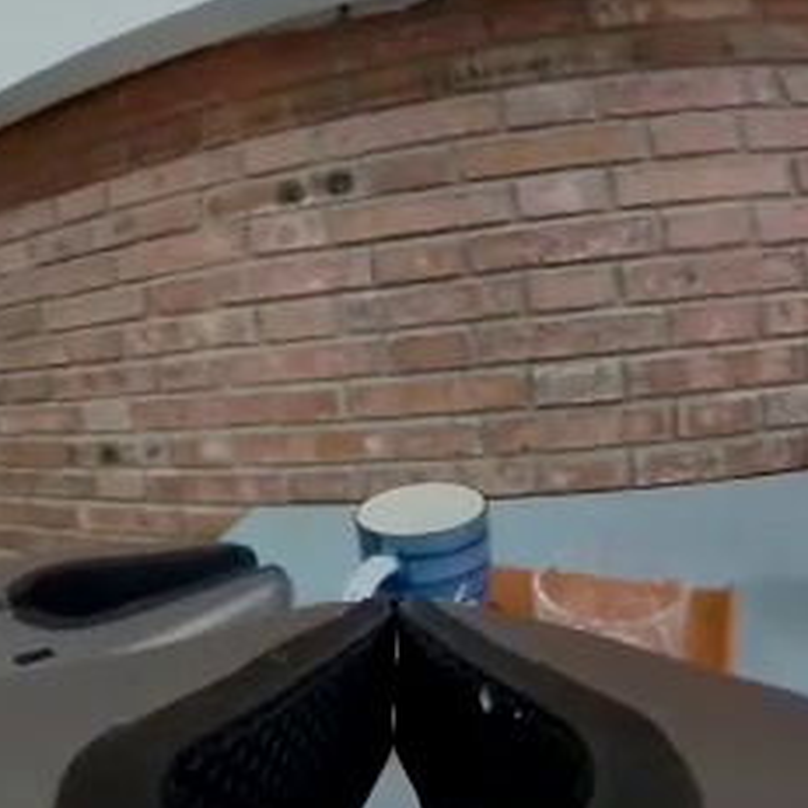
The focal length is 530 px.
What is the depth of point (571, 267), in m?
0.622
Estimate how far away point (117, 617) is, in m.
0.140
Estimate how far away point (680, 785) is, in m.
0.048
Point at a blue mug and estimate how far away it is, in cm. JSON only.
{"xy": [421, 540], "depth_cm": 26.6}
